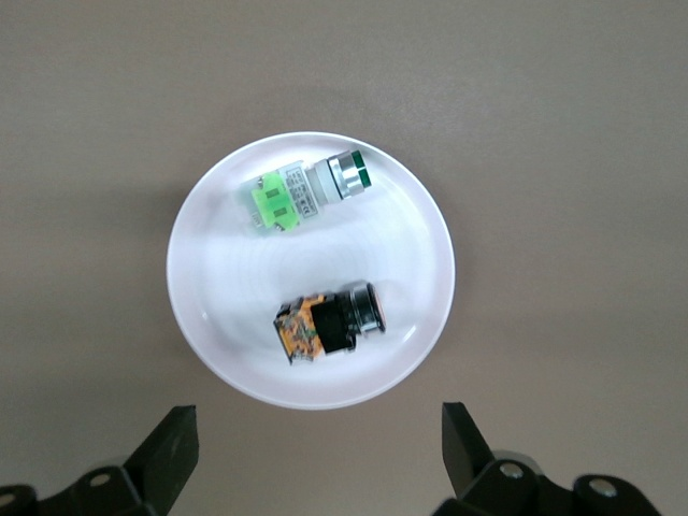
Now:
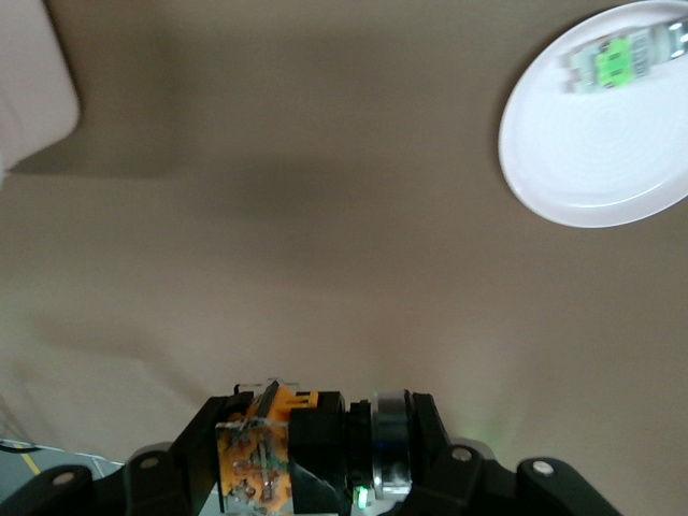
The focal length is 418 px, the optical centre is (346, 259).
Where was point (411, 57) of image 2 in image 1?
[51, 194]
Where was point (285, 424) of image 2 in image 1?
moved
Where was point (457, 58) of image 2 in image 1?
[110, 196]
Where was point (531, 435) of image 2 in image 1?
out of view
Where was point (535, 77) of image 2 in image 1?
[209, 218]
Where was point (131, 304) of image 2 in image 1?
out of view
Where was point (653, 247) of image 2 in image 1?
[415, 425]
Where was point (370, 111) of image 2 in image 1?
[10, 262]
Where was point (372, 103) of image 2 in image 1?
[11, 252]
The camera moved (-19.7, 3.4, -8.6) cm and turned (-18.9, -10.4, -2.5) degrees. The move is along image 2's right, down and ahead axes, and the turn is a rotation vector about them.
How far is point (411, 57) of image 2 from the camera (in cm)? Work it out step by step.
Same point in image 1: (51, 194)
Lens distortion: small
With the camera's turn undone = (51, 194) rotated by (18.9, 10.4, 2.5) degrees = (134, 43)
Parallax in x = 134 − 411 = -277 px
Pixels from centre = 134 − 346 = -212 px
Depth = (focal length × move right − pixels from centre × move ahead) ÷ parallax = (418 × (-19.7) − (-212) × (-8.6)) ÷ (-277) = (-8234.6 − 1823.2) ÷ (-277) = -10057.8 ÷ (-277) = 36.3 cm
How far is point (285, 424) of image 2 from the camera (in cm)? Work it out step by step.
Same point in image 1: it moved, so can't triangulate
Estimated depth ≈ 13.2 cm
